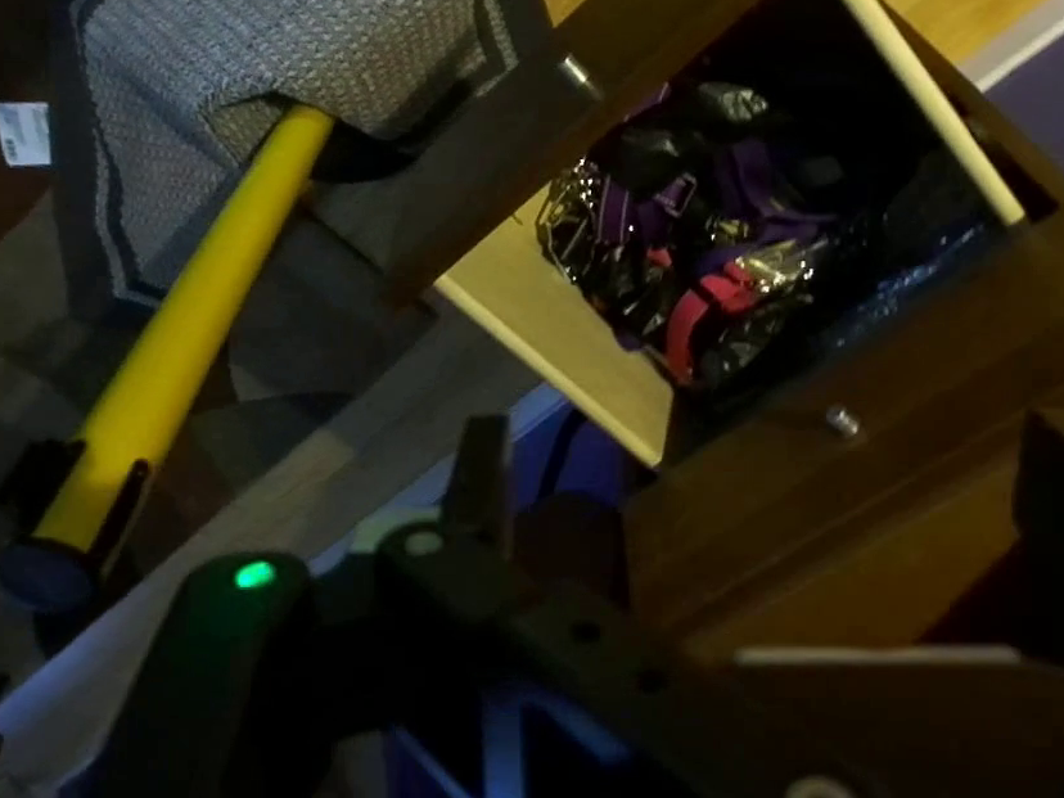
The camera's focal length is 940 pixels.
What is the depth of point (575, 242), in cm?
72.3
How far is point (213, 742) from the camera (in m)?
0.083
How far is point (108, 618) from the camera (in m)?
2.203
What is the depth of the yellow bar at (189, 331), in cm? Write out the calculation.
True size ~ 6.1 cm
Edge pixels: (156, 312), (218, 348)
Apparent size = sqrt((218 - 156)**2 + (348 - 312)**2) = 72 px
Distance = focal length * true size / apparent size = 940 * 6.1 / 72 = 79.6 cm
